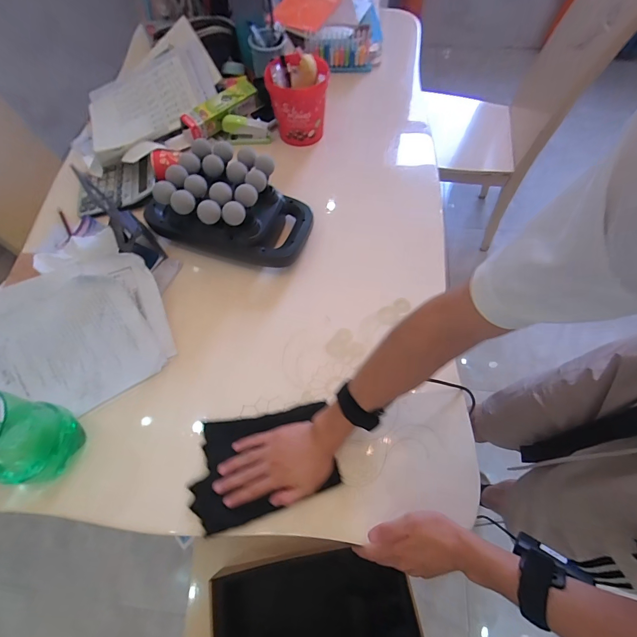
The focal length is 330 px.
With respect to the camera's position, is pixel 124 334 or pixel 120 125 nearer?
pixel 124 334

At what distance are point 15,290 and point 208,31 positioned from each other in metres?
0.74

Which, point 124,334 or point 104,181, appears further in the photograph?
point 104,181

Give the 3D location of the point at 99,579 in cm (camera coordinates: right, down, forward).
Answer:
(-72.0, 85.8, 103.5)

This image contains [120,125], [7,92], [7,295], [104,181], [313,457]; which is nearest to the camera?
[313,457]

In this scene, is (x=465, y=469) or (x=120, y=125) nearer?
(x=465, y=469)

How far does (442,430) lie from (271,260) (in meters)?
0.39

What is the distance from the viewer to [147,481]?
17.65 inches

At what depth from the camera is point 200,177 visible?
0.55 m

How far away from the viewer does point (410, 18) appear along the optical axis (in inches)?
41.36

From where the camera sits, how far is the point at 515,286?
0.24m

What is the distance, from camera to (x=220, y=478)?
0.44m

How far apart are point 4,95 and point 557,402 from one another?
2001 millimetres

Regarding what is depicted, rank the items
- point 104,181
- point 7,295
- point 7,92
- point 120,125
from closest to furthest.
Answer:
1. point 7,295
2. point 104,181
3. point 120,125
4. point 7,92

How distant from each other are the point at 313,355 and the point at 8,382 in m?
0.49

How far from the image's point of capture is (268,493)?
424 mm

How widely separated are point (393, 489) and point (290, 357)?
9.70 inches

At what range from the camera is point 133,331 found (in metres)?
0.54

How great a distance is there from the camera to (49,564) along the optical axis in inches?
41.37

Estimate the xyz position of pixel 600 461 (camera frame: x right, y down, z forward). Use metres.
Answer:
(0.396, 0.202, 0.452)

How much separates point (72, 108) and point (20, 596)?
1783 millimetres

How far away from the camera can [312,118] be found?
71.7 cm

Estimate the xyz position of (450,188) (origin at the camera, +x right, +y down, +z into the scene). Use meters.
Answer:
(0.623, -0.608, 1.562)
